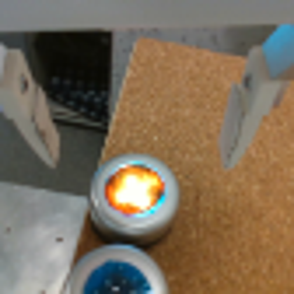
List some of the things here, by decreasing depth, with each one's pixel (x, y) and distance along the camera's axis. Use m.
1. grey metal plate: [40, 229]; 0.746 m
2. silver round container: [155, 225]; 0.262 m
3. silver round container: [110, 267]; 0.231 m

